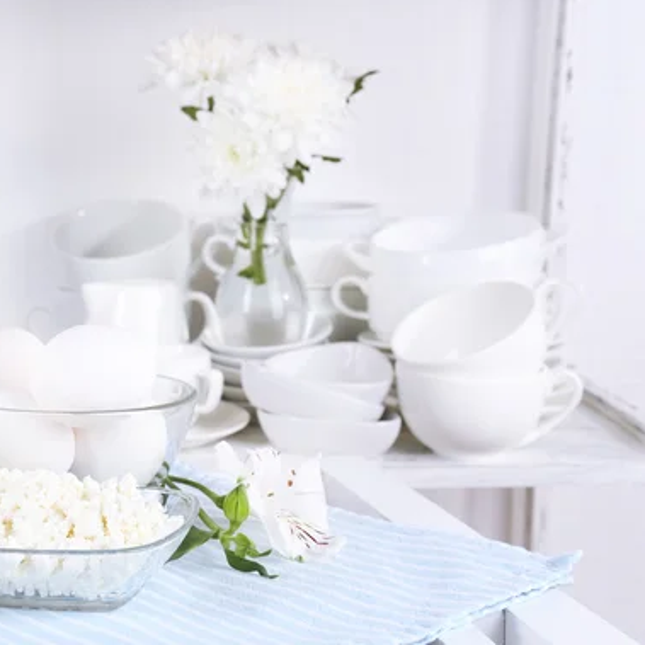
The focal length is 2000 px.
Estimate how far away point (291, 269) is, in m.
1.568
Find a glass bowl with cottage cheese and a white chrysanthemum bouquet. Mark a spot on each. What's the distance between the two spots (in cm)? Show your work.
Glass bowl with cottage cheese: at (31, 540), depth ≈ 86.5 cm
White chrysanthemum bouquet: at (257, 118), depth ≈ 148.5 cm
Gap across the image ≈ 27.1 cm
Depth gap = 148.5 − 86.5 = 62.0 cm
Distance = √(gap across the image² + depth gap²) = √(27.1² + 62.0²) = 67.7 cm
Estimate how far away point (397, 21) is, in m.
1.726
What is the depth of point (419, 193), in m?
1.755
